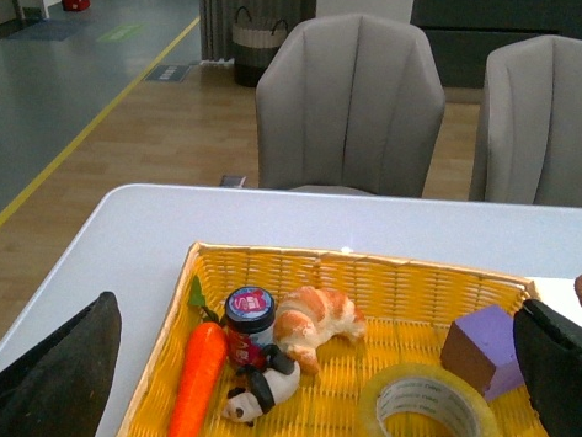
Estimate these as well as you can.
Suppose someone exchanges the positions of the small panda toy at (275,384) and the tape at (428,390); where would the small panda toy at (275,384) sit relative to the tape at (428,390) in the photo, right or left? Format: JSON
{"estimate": "right"}
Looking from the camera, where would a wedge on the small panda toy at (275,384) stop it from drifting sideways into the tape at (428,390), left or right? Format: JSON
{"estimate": "right"}
